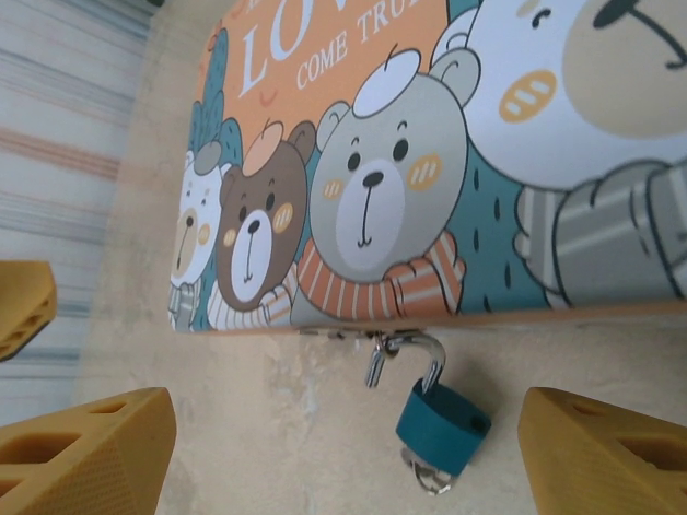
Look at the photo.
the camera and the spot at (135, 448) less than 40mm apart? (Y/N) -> N.
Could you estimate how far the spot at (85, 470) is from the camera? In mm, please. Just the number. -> 66
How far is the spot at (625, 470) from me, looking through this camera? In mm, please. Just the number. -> 61
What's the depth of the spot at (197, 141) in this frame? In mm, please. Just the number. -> 173
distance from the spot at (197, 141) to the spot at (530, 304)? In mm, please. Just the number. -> 151
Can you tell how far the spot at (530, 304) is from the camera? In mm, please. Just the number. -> 60
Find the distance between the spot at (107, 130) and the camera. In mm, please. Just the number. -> 672
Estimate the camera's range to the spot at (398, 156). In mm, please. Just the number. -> 84
